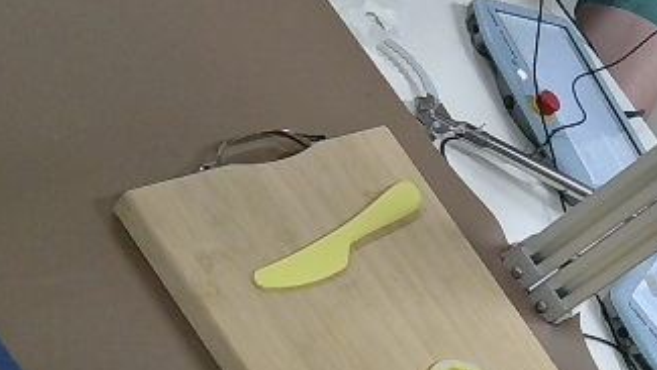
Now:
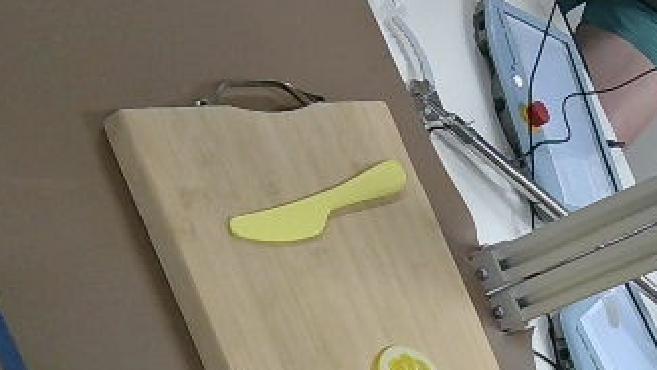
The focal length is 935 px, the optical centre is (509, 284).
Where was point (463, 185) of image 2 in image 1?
[486, 189]
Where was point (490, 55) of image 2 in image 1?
[489, 55]
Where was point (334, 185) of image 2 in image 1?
[350, 217]
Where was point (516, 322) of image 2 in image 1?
[560, 312]
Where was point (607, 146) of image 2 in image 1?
[626, 118]
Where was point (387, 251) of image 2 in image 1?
[415, 271]
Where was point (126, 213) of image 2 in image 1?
[152, 288]
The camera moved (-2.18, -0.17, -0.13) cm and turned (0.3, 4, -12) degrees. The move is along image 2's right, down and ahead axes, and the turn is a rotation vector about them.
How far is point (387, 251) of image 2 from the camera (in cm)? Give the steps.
In image 1: (415, 271)
Lens distortion: small
Without the rotation = (415, 271) rotated by (-0.3, -4, 12) degrees = (353, 249)
Disparity in x = 353 − 387 = -34 px
Pixels from centre = 353 − 509 = -156 px
Depth = (focal length × move right − pixels from centre × move ahead) / disparity = (935 × (-2.18) − (-156) × (-0.13)) / (-34) = (-2038.3 − 20.28) / (-34) = -2058.58 / (-34) = 60.5 cm
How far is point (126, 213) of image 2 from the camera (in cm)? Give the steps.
In image 1: (152, 288)
Lens distortion: small
Without the rotation = (152, 288) rotated by (-0.3, -4, 12) degrees = (82, 210)
Disparity in x = 82 − 126 = -44 px
Pixels from centre = 82 − 509 = -427 px
Depth = (focal length × move right − pixels from centre × move ahead) / disparity = (935 × (-2.18) − (-427) × (-0.13)) / (-44) = (-2038.3 − 55.51) / (-44) = -2093.81 / (-44) = 47.6 cm
